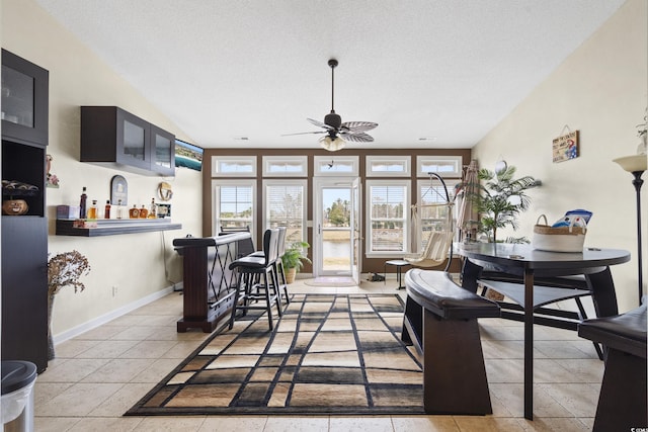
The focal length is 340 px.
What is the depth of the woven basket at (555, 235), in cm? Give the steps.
Edge pixels: (532, 233), (586, 233)
Physical size ≈ 34.8 cm
Apparent size = 586 - 532 = 54 px
Distance from the camera = focal length * physical size / apparent size = 340 * 34.8 / 54 = 219.1 cm
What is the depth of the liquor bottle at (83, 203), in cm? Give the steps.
Edge pixels: (83, 186), (83, 219)
Physical size ≈ 32.9 cm
Apparent size = 219 - 186 = 33 px
Distance from the camera = focal length * physical size / apparent size = 340 * 32.9 / 33 = 339.0 cm
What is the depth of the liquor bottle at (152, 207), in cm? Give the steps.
Edge pixels: (151, 198), (153, 218)
Physical size ≈ 28.2 cm
Apparent size = sqrt((153 - 151)^2 + (218 - 198)^2) = 20 px
Distance from the camera = focal length * physical size / apparent size = 340 * 28.2 / 20 = 479.4 cm
